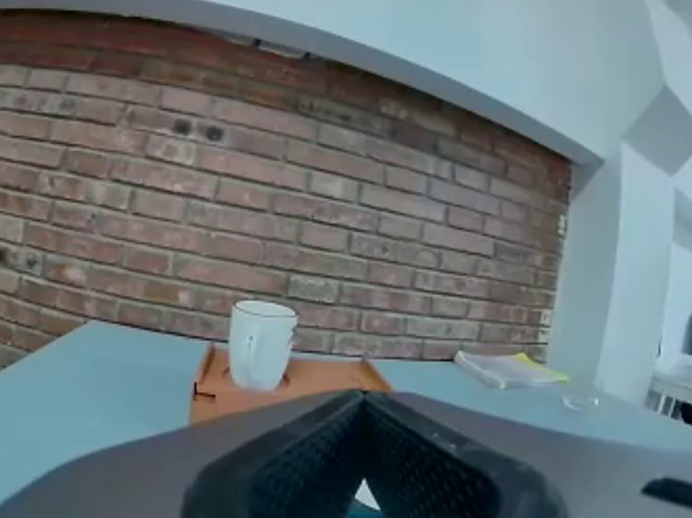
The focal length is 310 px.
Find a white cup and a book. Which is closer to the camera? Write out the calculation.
White cup: at (258, 328), depth ≈ 31.7 cm
Book: at (504, 372), depth ≈ 68.2 cm
Depths: 31.7 < 68.2
Closer: white cup
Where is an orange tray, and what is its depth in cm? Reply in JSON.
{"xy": [216, 397], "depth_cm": 30.0}
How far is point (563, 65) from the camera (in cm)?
73.7
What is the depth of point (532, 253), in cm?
87.4
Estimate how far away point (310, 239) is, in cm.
68.4
